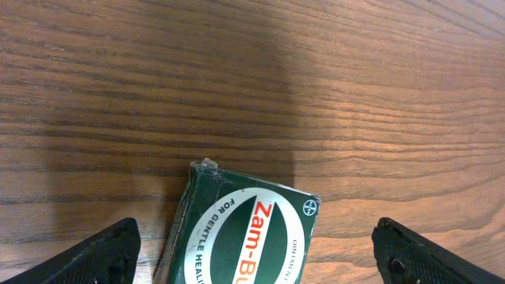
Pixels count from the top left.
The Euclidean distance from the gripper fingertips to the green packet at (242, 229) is 6 millimetres.
